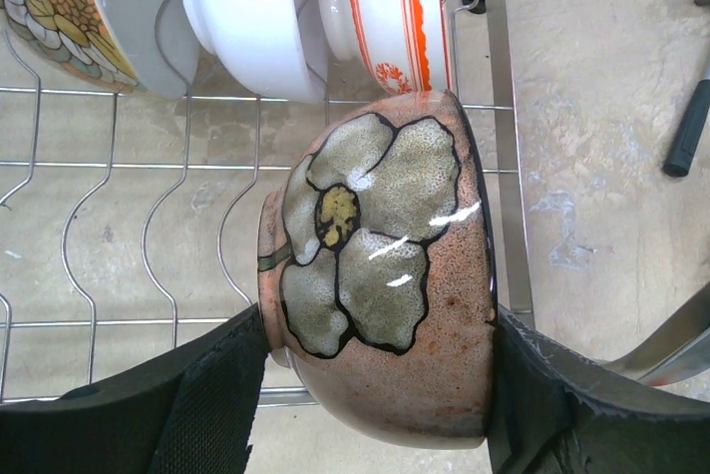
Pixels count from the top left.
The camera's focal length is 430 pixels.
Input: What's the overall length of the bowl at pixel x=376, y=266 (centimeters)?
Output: Approx. 9.8 cm.
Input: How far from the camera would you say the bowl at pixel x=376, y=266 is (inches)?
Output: Approx. 4.3 in.
